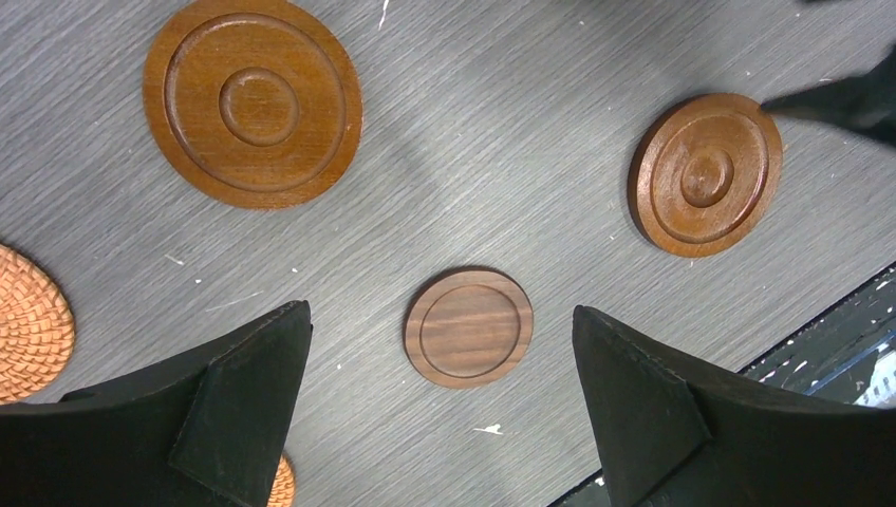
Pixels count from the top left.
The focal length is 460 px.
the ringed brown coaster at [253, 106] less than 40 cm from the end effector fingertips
yes
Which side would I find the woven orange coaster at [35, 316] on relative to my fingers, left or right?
left
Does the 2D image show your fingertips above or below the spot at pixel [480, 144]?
below
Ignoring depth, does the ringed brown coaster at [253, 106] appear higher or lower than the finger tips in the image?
higher
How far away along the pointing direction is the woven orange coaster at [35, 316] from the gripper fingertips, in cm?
5.5
